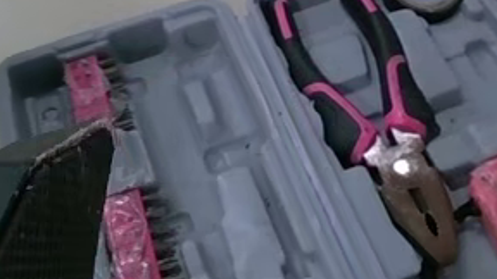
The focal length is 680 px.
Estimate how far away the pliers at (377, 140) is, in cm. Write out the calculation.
Real size ~ 4.6 cm
Endpoints: (341, 159), (432, 113)
Size in pixels = sqrt((432 - 341)**2 + (159 - 113)**2) = 102 px
Distance = focal length * real size / size in pixels = 680 * 4.6 / 102 = 30.7 cm
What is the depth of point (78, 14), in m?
0.368
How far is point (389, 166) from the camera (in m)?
0.293
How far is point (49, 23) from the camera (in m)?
0.366
